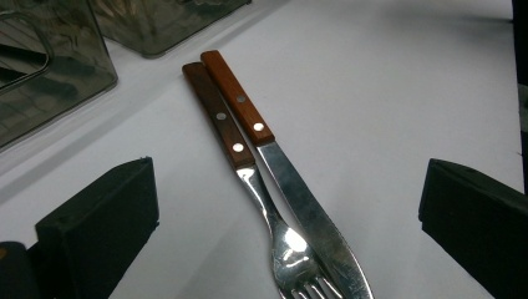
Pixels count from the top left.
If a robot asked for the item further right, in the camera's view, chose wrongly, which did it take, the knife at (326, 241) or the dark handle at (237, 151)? The dark handle.
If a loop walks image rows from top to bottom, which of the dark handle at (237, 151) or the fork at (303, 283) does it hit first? The dark handle.
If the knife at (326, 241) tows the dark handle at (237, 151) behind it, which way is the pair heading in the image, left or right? Right.
